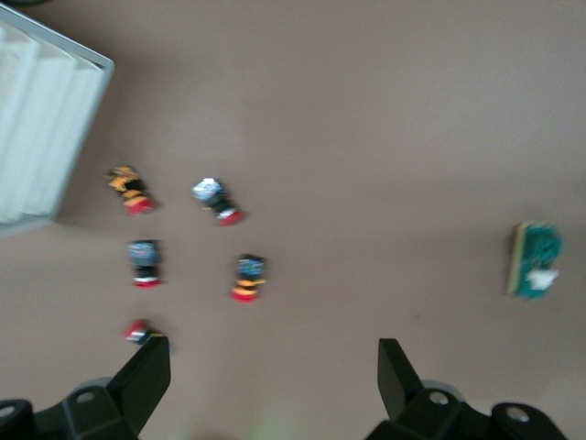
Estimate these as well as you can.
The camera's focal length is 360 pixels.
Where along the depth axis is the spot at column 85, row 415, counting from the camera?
Roughly 10 cm
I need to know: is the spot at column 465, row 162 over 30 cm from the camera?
Yes
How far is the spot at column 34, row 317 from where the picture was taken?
Roughly 63 cm
